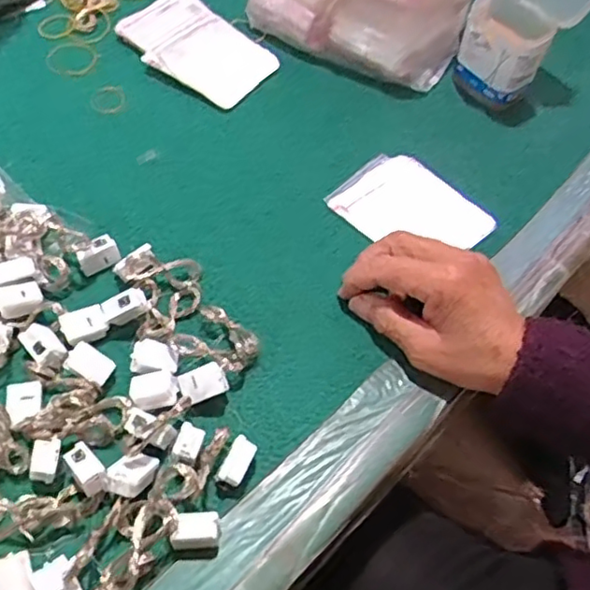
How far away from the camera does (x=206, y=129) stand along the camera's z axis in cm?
51.7

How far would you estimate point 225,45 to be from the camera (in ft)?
1.79

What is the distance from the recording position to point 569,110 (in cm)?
55.3

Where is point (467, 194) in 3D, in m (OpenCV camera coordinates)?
(0.133, -0.077, 0.487)

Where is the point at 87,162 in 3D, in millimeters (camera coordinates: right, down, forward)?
(-166, -106, 496)

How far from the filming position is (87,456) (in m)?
0.34

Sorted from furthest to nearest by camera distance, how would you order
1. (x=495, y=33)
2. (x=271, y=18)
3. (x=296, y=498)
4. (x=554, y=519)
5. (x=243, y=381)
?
(x=554, y=519) > (x=271, y=18) > (x=495, y=33) > (x=243, y=381) > (x=296, y=498)

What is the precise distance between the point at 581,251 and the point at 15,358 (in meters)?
0.41

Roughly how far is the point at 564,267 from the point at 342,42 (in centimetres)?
27.1

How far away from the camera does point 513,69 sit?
0.51 metres

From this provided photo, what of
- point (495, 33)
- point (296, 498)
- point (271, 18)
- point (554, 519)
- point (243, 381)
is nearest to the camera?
point (296, 498)

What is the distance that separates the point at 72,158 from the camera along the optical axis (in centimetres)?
49.9

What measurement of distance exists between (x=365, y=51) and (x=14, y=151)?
0.31 meters

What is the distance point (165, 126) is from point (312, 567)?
35.6 cm

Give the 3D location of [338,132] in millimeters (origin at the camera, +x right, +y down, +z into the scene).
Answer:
(36, -138, 532)

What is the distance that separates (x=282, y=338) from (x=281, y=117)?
219 millimetres

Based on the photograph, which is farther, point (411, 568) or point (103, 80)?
point (103, 80)

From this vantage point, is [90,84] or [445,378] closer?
[445,378]

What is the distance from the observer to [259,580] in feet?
1.10

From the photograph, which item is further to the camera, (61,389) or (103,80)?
(103,80)

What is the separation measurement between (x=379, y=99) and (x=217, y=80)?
0.14m

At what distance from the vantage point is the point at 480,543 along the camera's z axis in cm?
46.0

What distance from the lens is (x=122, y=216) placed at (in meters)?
0.46
